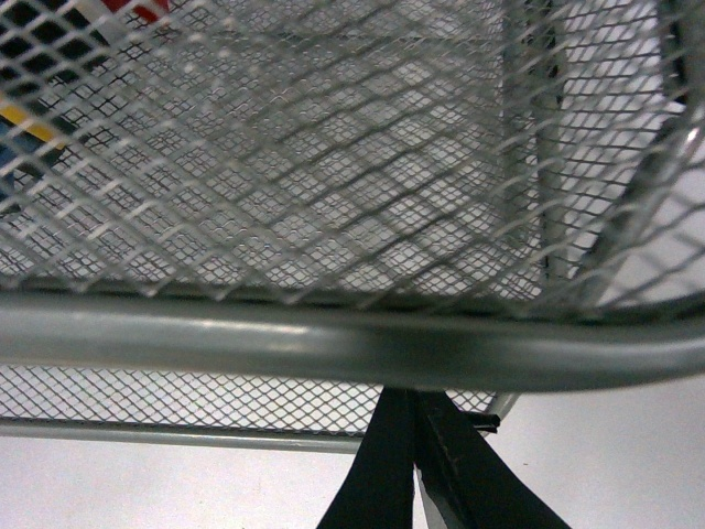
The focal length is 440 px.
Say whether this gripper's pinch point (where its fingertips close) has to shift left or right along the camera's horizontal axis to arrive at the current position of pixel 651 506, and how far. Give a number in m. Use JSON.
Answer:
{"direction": "right", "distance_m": 0.106}

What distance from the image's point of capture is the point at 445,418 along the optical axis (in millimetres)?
77

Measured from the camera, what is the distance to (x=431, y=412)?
7.9 centimetres

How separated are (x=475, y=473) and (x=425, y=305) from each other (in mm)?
27

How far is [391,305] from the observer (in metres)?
0.075

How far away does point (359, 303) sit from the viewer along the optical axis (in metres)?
0.074

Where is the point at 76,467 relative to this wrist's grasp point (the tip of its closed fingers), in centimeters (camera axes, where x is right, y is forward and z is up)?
(-12.0, 7.6, -5.8)

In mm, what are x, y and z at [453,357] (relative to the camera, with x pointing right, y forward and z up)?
(16, 71, -14)

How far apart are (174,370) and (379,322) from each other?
36mm

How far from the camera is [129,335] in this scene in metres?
0.072

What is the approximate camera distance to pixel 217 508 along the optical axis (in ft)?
0.559

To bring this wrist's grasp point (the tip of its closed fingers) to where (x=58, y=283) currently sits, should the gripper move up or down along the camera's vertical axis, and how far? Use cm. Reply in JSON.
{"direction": "up", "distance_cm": 2.0}

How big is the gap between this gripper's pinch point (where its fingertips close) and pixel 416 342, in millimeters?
31

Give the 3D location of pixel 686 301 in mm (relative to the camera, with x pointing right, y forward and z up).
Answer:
(60, 78, -6)

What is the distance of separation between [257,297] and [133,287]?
0.073 feet

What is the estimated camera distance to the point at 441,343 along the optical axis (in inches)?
2.79

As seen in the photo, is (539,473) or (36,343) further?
(539,473)

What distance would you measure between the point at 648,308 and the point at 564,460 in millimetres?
120

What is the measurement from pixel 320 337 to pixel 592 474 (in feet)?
0.507

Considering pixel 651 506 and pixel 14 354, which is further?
pixel 651 506

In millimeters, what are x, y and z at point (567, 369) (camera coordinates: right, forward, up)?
(35, 71, -16)

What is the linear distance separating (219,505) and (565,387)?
150 millimetres

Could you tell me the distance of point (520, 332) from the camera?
0.071 meters

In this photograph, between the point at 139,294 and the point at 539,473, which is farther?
the point at 539,473

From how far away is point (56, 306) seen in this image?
73mm
